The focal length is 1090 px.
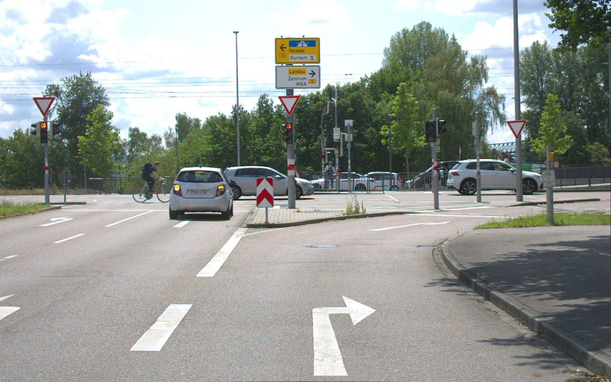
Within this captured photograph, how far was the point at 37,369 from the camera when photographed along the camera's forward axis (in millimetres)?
8051

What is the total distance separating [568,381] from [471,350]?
4.35 ft

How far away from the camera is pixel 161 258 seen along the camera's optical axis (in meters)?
17.9

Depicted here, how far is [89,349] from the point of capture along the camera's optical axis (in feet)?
29.5

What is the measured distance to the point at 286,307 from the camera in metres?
11.8

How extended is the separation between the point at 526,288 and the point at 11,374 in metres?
6.63

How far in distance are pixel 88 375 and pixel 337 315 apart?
3823 millimetres

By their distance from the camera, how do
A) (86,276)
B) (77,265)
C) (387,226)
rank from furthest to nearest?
(387,226), (77,265), (86,276)

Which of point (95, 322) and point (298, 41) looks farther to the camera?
point (298, 41)

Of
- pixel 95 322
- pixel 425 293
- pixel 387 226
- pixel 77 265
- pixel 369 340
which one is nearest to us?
pixel 369 340

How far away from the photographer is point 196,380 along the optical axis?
7712 mm

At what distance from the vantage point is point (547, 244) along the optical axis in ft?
60.4

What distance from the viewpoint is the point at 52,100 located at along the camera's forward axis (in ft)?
134

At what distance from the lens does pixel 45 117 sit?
40774 millimetres

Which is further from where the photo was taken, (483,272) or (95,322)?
(483,272)

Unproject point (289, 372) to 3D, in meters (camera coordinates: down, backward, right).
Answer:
(1.37, -8.13, -0.10)

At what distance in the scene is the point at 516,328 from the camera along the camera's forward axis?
10356mm

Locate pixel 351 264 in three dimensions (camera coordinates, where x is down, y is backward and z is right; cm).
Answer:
(120, -1698, 75)

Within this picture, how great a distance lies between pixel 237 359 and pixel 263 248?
11.8m

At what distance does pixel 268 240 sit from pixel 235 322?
12.0 metres

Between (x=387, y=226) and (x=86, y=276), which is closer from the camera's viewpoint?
(x=86, y=276)

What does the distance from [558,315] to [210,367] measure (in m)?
3.84

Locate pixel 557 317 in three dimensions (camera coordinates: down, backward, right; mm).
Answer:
(1231, -10380, 2418)
